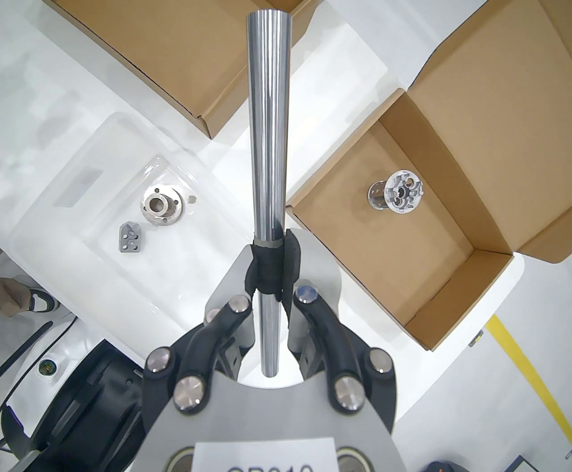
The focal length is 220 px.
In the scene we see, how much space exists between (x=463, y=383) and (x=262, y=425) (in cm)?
174.6

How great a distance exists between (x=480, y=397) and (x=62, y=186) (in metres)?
2.08

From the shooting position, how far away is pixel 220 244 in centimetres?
32.5

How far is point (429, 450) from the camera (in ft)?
3.90

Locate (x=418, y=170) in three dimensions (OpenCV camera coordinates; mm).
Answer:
(228, -105, 342)

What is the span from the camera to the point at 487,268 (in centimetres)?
34.3

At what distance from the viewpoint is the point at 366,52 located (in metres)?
0.32

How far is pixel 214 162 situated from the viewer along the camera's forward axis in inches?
12.12

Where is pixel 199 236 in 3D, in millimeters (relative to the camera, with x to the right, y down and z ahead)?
(-119, 3, 319)

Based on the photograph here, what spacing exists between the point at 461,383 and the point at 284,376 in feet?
4.78

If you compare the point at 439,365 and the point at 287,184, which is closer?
the point at 287,184

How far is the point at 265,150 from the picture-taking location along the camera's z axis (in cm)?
9.4

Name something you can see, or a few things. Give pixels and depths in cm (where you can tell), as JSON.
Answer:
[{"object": "small grey bracket", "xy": [131, 238], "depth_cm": 30.2}, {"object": "round flanged hub", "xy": [161, 206], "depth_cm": 30.1}, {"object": "clear plastic tray", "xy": [68, 178]}, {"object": "polished steel rod", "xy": [266, 133], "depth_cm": 9.1}]

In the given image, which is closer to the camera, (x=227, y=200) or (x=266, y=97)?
(x=266, y=97)

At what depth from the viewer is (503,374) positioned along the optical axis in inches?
47.66

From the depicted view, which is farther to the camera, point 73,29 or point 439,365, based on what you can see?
point 439,365

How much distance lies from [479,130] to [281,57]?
0.33 meters

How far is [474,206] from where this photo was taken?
31.3 cm
